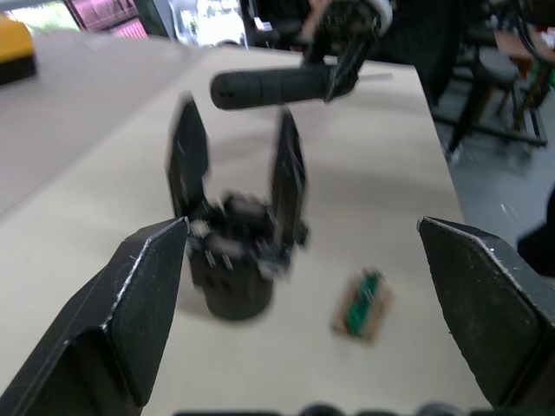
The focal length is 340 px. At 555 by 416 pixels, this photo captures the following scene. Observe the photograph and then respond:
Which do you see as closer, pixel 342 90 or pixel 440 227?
pixel 440 227

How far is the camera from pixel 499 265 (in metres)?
0.068

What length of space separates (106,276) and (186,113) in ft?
0.364

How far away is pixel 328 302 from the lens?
0.774 ft

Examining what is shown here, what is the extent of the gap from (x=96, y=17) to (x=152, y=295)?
99.6 cm

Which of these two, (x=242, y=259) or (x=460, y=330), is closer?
(x=460, y=330)

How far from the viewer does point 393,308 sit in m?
0.234

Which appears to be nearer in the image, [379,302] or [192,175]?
[192,175]

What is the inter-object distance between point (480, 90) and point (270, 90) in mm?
830

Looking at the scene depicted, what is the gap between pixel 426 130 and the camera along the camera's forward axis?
17.59 inches

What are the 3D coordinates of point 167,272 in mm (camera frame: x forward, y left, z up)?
(84, 27, -16)

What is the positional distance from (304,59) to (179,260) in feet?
1.121

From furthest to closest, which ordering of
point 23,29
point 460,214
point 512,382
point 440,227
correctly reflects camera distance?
1. point 23,29
2. point 460,214
3. point 440,227
4. point 512,382

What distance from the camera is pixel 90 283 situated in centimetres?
6.6

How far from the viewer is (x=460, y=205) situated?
1.076 ft

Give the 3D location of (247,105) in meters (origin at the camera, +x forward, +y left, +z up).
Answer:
(0.314, 0.026, 0.092)

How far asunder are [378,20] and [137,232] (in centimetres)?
33.9

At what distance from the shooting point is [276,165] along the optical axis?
0.160 metres

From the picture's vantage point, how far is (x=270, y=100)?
32.5 cm

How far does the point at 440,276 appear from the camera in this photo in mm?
89

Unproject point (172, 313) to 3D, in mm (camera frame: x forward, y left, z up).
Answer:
(87, 26, -27)

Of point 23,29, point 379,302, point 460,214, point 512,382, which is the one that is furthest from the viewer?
point 23,29
